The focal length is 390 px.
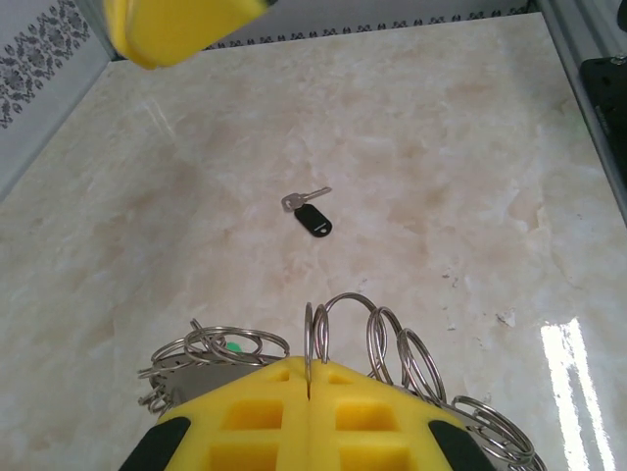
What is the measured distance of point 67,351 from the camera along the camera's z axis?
1.160 feet

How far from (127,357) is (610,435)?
36.2 centimetres

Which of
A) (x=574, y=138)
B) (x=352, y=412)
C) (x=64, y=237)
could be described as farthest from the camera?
(x=64, y=237)

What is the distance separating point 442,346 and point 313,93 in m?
0.366

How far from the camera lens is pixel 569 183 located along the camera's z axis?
35.2 centimetres

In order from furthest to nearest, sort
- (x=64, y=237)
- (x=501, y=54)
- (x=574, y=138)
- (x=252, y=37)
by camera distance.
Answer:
(x=252, y=37) → (x=501, y=54) → (x=64, y=237) → (x=574, y=138)

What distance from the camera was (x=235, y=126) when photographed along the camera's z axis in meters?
0.506

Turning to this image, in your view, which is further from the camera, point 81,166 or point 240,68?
point 240,68

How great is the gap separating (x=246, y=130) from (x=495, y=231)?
12.61 inches

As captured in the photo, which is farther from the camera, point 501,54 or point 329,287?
point 501,54

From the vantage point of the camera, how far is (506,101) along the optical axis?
432 millimetres

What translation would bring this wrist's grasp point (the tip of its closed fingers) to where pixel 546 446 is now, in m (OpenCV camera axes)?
(0.151, 0.097, 0.147)

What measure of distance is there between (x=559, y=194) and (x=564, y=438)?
0.208 meters

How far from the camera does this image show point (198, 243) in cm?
39.9

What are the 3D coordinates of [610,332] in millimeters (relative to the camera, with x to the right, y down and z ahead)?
(218, 67, 273)

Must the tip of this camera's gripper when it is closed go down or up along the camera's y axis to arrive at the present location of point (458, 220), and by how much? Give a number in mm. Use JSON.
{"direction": "up", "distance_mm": 51}

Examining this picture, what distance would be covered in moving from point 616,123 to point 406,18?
385mm

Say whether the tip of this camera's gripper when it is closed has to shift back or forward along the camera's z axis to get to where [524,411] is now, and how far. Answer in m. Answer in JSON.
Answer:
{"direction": "forward", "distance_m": 0.161}

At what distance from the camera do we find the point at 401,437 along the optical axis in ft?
0.197

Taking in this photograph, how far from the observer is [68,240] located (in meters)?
0.441

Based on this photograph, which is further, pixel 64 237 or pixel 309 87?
pixel 309 87

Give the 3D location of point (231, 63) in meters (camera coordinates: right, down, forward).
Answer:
(-0.119, -0.278, 0.608)

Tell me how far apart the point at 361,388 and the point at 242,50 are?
0.655 m

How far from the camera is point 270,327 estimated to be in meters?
0.327

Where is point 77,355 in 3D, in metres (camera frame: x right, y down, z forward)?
(-0.209, 0.107, 0.348)

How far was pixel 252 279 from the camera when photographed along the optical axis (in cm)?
36.0

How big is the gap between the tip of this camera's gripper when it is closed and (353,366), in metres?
0.214
